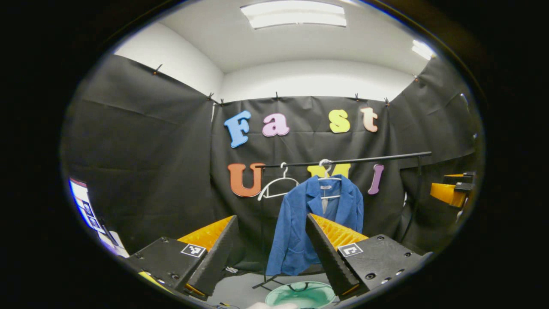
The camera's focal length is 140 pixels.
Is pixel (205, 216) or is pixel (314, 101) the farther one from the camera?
Pixel (314, 101).
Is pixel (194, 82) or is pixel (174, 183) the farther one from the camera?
Pixel (194, 82).
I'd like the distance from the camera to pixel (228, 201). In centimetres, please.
101.1 cm.
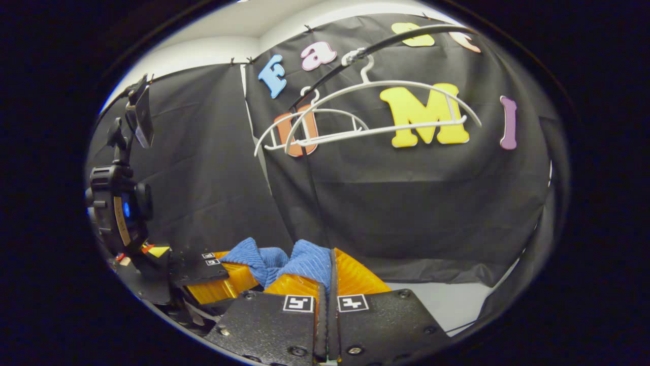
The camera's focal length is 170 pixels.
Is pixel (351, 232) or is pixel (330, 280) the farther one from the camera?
Pixel (351, 232).
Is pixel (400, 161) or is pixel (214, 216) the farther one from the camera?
Pixel (214, 216).
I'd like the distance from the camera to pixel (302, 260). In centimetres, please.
11.4 cm.
